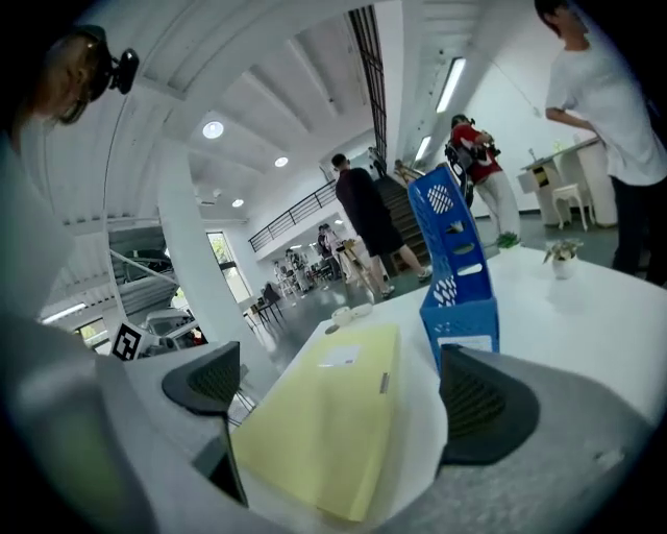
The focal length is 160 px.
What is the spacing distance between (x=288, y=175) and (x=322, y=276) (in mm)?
5053

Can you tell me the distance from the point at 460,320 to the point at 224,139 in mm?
6928

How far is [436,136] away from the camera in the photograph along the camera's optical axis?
9.115 ft

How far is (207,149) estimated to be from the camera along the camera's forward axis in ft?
12.111

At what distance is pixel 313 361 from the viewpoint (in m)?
0.313

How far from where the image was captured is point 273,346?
2.004 meters

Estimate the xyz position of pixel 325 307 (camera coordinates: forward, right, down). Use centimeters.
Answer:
(268.0, -16.0, 66.6)

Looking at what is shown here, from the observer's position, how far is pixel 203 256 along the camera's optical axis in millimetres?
916

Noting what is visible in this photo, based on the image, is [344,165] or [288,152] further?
[288,152]

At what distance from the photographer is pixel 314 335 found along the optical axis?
549 millimetres

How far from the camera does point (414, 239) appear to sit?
263.0 cm

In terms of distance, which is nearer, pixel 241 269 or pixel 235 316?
pixel 235 316

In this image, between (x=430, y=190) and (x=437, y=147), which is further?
(x=437, y=147)

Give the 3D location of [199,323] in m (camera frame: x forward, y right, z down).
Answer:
(0.841, -0.920, 0.374)

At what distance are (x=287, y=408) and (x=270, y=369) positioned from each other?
1070 mm

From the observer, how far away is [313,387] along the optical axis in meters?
0.231

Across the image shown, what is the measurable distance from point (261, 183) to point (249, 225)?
2.414 m
